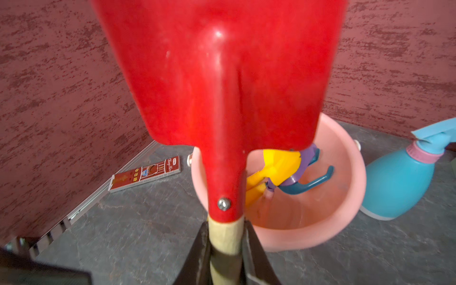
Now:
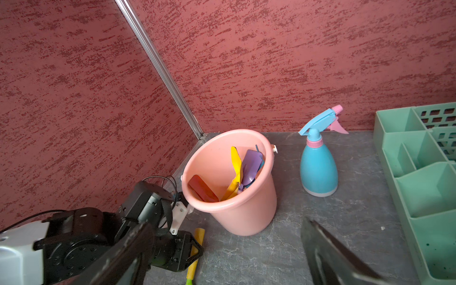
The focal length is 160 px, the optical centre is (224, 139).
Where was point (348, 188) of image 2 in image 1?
[414, 217]
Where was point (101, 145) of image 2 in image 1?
[76, 59]
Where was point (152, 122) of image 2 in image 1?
hidden
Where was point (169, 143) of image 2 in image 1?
hidden
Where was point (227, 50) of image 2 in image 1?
out of view
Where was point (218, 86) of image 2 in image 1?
hidden
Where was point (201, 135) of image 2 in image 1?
hidden
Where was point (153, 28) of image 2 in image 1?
out of view
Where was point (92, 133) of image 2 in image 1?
[63, 35]
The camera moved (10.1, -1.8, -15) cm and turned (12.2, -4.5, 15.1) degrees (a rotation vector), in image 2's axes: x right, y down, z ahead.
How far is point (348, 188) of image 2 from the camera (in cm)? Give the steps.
Same point in image 1: (414, 217)
Lens distortion: small
With the camera's turn undone = (414, 217) rotated by (-12.2, 4.5, -15.1) degrees = (495, 207)
Parallax in x = 495 − 348 = 147 px
Pixels from centre = 495 − 224 = 271 px
Depth = (focal length × move right − pixels from centre × move ahead) / parallax = (160 × 10.1 − 271 × (-15)) / 147 = (1616 − (-4065)) / 147 = 5681 / 147 = 38.6 cm
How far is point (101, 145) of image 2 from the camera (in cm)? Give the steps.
Same point in image 1: (76, 59)
Lens distortion: small, but non-square pixels can throw off triangulation
Depth ≈ 57.0 cm
